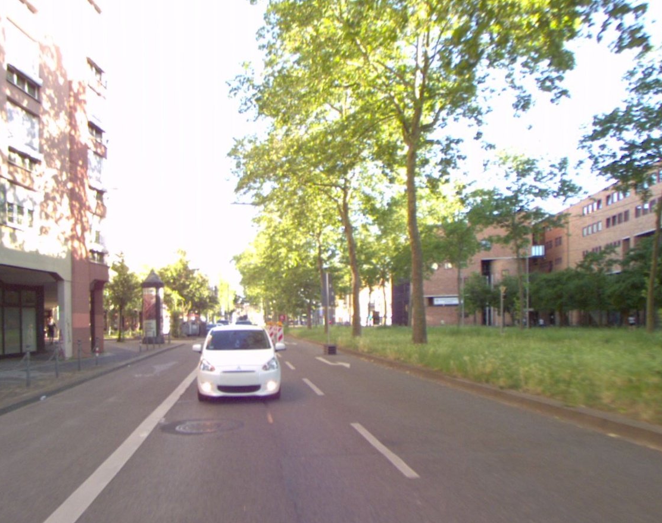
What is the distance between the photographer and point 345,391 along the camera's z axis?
12.3 meters

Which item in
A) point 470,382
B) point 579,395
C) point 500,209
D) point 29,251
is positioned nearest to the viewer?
point 579,395

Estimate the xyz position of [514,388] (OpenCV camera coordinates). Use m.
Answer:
(3.36, 2.45, 10.83)

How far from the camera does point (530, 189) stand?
41.0 m

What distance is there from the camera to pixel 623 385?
10.5m

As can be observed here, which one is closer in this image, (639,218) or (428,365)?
(428,365)

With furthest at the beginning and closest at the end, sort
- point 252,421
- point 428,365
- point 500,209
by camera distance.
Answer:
point 500,209
point 428,365
point 252,421

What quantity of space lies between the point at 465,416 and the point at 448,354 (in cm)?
669

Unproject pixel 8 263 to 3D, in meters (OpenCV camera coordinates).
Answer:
(-10.48, 0.00, 16.14)

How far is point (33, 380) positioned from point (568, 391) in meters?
12.7

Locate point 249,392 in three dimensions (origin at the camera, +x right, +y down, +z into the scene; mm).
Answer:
(-1565, 2420, 9708)

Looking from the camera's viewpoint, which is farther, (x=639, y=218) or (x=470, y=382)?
(x=639, y=218)

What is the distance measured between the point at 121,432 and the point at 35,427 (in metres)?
1.71

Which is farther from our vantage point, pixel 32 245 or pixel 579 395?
pixel 32 245

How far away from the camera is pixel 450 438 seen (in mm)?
7580

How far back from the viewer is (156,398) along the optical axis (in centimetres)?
1135

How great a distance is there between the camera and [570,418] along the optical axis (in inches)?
326

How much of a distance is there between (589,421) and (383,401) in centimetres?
386

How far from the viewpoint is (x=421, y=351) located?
57.8 feet

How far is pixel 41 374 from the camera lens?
15.0m

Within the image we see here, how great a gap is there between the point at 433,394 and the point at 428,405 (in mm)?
1749

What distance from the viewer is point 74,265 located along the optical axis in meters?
20.3

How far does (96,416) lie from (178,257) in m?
48.8
